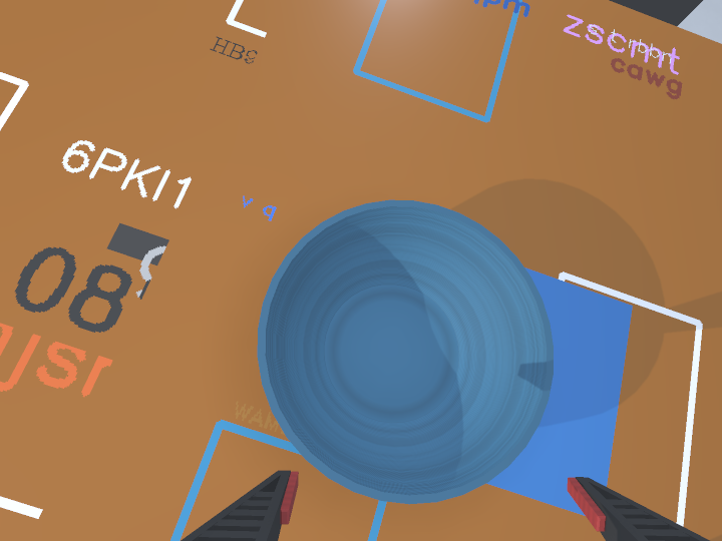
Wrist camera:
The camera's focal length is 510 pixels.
Find the depth of pixel (x=422, y=63). [metres]
Answer:
0.288 m
What is the depth value of the bowl at (x=405, y=352)? [metres]
Answer:
0.236 m
Find out if pixel (x=713, y=394) is farther than 0.35 m from the camera
Answer:
no
In this picture, how far from the camera is pixel (x=315, y=27)? [metres]
Answer:
0.284 m
